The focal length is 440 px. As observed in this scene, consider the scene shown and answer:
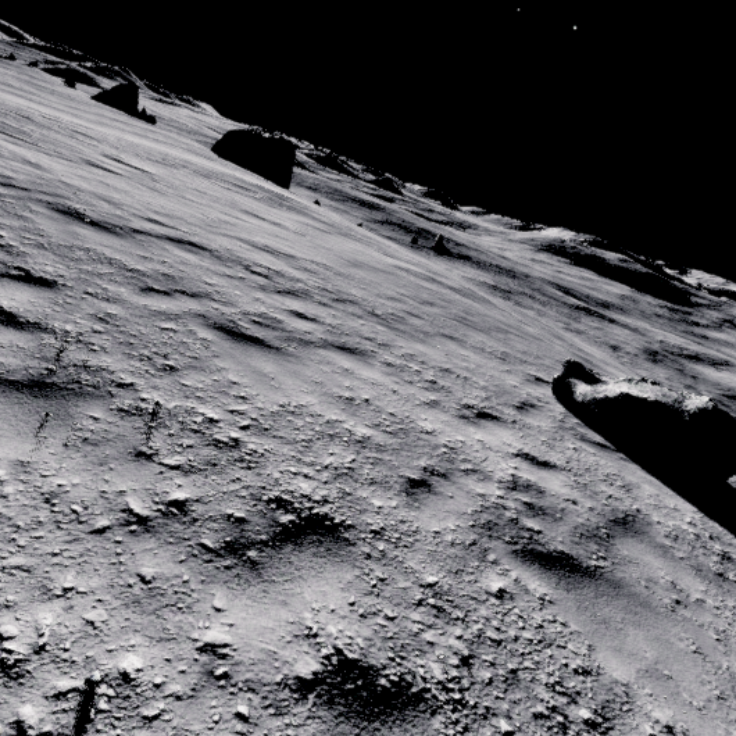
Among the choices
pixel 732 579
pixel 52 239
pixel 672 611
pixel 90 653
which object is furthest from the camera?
pixel 52 239

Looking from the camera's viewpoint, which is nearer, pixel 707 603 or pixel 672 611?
pixel 672 611

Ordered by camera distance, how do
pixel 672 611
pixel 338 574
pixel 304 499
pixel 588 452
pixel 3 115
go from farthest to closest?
pixel 3 115 > pixel 588 452 > pixel 672 611 > pixel 304 499 > pixel 338 574

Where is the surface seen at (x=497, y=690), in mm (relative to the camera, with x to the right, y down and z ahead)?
(722, 1807, 2449)

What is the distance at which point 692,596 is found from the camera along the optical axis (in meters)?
4.20

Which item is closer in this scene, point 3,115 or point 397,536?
point 397,536

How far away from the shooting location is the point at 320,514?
3.14m

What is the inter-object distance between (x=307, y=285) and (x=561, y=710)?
8049 millimetres

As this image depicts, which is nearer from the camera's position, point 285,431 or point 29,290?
point 285,431

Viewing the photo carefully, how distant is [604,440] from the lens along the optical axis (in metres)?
7.69

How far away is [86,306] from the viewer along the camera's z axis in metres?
4.57

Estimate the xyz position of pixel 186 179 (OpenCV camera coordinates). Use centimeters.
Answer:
(-713, -734, 1742)

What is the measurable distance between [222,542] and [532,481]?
367cm

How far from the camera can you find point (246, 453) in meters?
3.43

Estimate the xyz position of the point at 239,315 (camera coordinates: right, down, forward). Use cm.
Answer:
(-178, -71, 609)

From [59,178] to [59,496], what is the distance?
368 inches

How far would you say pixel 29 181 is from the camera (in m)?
7.99

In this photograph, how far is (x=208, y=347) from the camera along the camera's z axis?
4817 millimetres

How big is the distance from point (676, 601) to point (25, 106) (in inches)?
1271

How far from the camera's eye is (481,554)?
3490 mm

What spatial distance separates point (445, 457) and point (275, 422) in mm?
1856

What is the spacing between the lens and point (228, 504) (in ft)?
9.38

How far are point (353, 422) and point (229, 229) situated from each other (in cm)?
849
